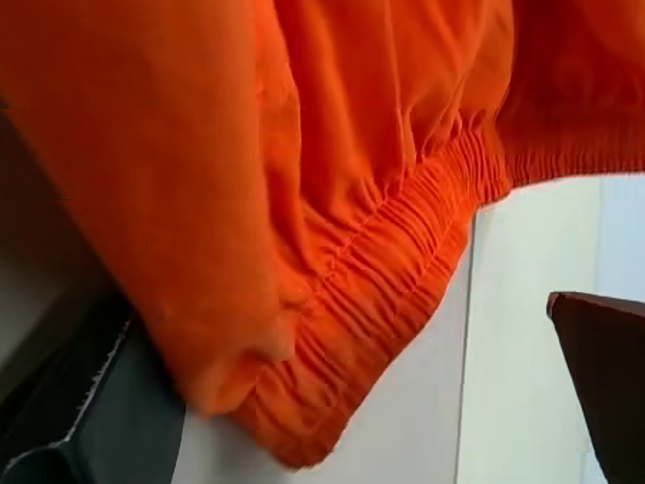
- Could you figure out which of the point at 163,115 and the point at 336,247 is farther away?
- The point at 336,247 lies farther out.
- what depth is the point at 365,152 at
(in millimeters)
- Close to 101 millimetres.
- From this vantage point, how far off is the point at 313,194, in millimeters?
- The camera is 95 millimetres from the point at 313,194.
